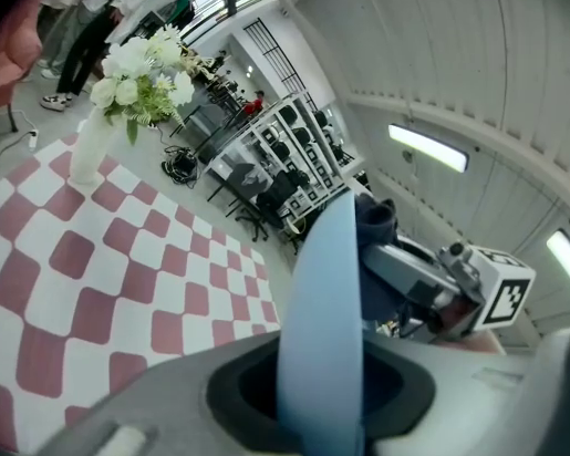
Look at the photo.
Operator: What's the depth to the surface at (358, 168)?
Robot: 3665 mm
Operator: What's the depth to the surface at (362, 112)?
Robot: 2697 mm
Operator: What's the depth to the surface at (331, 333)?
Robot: 65 mm
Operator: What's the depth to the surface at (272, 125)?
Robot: 2541 mm
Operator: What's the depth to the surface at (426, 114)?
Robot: 1314 mm
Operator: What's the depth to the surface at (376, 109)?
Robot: 2262 mm
